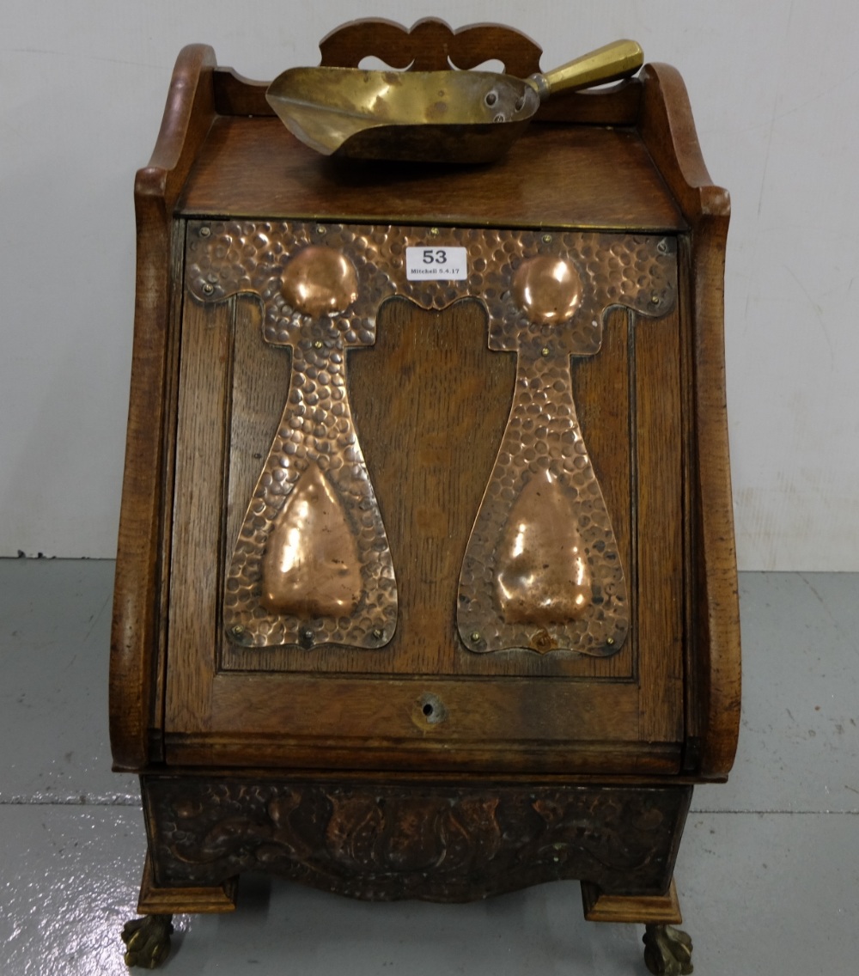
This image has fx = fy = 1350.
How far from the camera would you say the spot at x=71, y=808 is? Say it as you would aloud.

One hundred six centimetres.

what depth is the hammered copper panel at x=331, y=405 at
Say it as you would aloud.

Eighty-eight centimetres.

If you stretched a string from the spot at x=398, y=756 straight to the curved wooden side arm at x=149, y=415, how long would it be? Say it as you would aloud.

Twenty-seven centimetres.

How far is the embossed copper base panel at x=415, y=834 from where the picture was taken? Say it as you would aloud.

Ninety centimetres.

